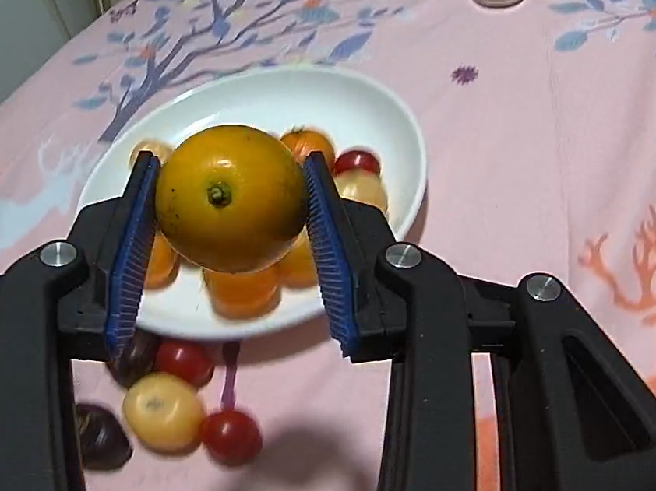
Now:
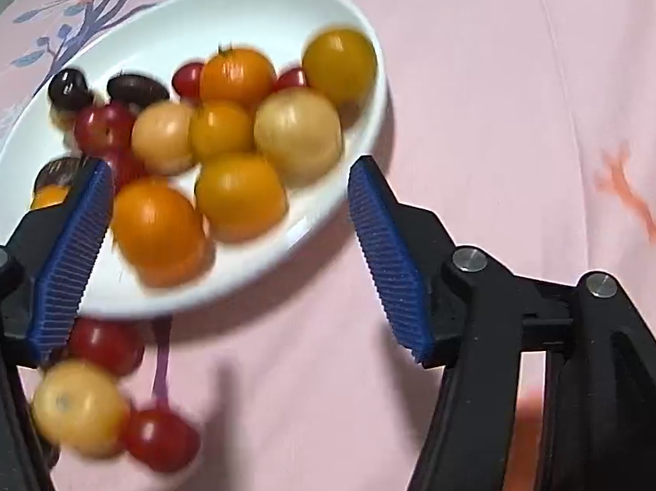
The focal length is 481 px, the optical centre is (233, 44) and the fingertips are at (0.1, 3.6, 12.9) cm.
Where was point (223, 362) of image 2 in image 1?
[284, 380]
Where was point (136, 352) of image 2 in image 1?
[209, 368]
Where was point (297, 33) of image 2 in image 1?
[352, 118]
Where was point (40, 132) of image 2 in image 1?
[116, 179]
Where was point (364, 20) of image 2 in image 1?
[408, 113]
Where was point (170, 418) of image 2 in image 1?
[242, 419]
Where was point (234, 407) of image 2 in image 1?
[291, 414]
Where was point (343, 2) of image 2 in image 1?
[390, 95]
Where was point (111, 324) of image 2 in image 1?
[190, 345]
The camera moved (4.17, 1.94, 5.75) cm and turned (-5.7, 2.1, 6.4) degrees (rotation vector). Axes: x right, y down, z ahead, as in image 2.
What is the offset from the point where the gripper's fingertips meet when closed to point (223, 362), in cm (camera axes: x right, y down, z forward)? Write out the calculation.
Match in image 1: (284, 380)
Lens distortion: too large to triangulate
Depth ≈ 17.2 cm
Right of the camera ≈ -0.4 cm
Down from the camera ≈ 13.6 cm
Offset = (right, down, depth) − fingertips = (-0.4, 13.6, 17.2) − (0.1, 3.6, 12.9) = (-0.5, 10.0, 4.3) cm
Between the fingers? no
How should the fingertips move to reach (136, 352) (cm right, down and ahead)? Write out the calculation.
Match in image 1: (209, 368)
Lens distortion: too large to triangulate
Depth ≈ 18.2 cm
Right of the camera ≈ -4.4 cm
Down from the camera ≈ 14.0 cm
Offset = (right, down, depth) − fingertips = (-4.4, 14.0, 18.2) − (0.1, 3.6, 12.9) = (-4.5, 10.4, 5.3) cm
Between the fingers? no
